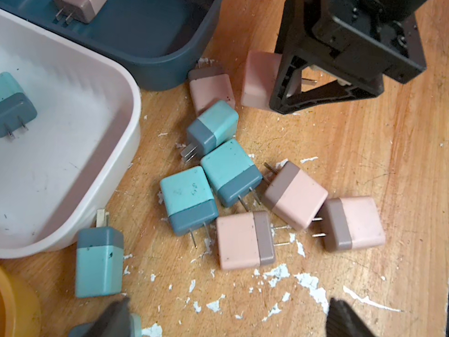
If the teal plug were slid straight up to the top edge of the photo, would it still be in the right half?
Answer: no
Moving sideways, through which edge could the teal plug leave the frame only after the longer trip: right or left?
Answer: right
